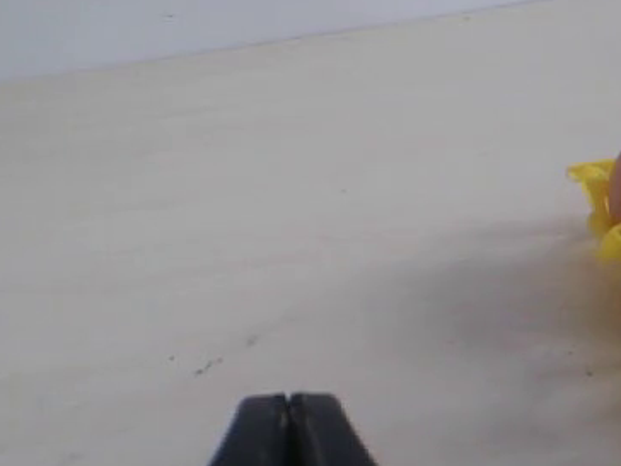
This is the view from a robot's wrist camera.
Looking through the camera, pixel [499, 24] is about 664 millimetres away.
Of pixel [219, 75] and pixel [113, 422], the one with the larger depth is pixel [219, 75].
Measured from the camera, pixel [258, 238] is 440 millimetres away.
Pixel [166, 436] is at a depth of 334 millimetres.
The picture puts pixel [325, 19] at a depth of 673 millimetres.
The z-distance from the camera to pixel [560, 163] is 476 millimetres.
